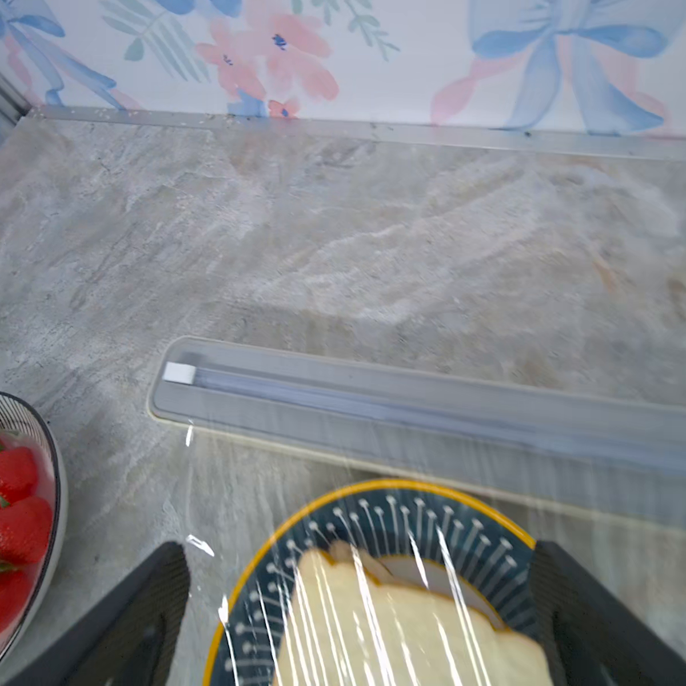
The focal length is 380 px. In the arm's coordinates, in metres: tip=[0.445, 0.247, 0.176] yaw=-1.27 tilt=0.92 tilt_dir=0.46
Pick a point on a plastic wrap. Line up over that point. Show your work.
Plastic wrap: at (375, 599)
Spot straight below the gripper: (415, 548)
Offset right in the image ≈ -0.019 m
Offset up in the image ≈ -0.021 m
Image right, in the arm's axes = (cos(yaw), sin(yaw)) = (cos(-1.27), sin(-1.27)) = (0.296, -0.955)
Image up, in the arm's axes = (-sin(yaw), cos(yaw)) = (0.955, 0.296)
Move = offset right * image right + offset up * image up = -0.019 * (0.296, -0.955) + (-0.021) * (0.955, 0.296) = (-0.026, 0.012) m
New position = tip + move = (0.445, 0.247) + (-0.026, 0.012) = (0.419, 0.259) m
Distance to move = sqrt((-0.026)^2 + 0.012^2) = 0.029 m
Lined up to begin with (within 0.02 m)? 0.029 >= 0.02, so no
